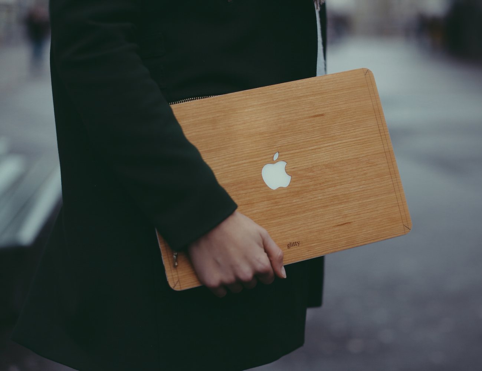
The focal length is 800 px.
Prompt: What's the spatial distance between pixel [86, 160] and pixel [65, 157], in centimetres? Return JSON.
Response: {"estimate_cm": 3}

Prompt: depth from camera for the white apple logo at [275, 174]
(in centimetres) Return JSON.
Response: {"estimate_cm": 106}

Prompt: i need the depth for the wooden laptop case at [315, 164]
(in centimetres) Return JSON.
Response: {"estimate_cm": 108}

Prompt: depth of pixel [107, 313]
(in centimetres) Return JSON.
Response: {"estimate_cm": 107}

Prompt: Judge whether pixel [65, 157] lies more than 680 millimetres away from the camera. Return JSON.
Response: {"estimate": true}

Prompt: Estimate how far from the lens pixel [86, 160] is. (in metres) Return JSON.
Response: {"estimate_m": 1.06}

